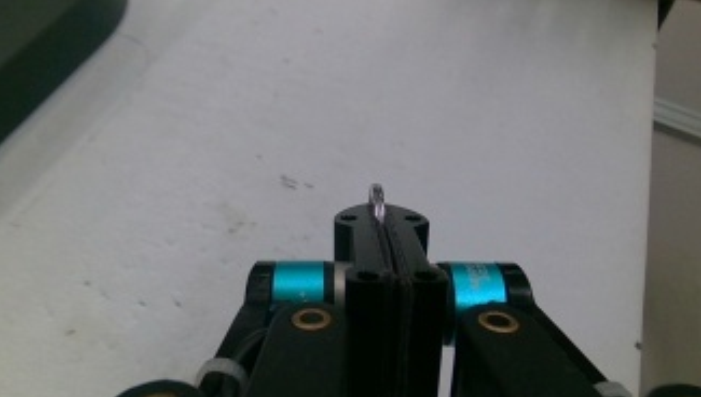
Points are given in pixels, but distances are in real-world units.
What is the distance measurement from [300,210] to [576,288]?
0.410 feet

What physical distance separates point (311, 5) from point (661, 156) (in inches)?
45.24

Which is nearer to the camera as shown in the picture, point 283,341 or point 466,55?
point 283,341

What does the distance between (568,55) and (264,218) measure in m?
0.21

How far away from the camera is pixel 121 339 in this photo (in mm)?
174

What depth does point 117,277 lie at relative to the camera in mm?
188

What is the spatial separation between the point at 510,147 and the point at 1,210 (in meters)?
0.24

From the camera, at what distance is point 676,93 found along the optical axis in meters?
1.27

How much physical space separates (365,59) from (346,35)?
23mm

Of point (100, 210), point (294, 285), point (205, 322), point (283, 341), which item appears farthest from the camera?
point (100, 210)

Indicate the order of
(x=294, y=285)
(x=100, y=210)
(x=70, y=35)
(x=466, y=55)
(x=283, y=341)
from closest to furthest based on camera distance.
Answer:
(x=283, y=341), (x=294, y=285), (x=100, y=210), (x=70, y=35), (x=466, y=55)

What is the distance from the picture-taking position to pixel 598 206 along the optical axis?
22.9 centimetres

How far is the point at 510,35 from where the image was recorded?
0.29 meters

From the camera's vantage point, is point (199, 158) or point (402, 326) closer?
point (402, 326)

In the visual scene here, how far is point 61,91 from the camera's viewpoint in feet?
0.79

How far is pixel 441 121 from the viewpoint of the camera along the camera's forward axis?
0.821ft

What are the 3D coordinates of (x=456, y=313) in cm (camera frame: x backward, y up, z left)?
(-8.3, -2.1, -1.9)

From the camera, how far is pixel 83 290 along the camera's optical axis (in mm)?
184

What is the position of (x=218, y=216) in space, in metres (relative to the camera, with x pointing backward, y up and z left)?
(-0.208, -0.008, 0.059)

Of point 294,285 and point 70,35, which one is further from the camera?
point 70,35

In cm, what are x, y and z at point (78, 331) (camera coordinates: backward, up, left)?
(-17.5, -5.2, 10.6)

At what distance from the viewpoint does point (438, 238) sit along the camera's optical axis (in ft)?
0.69

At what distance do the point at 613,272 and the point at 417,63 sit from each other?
0.15 m
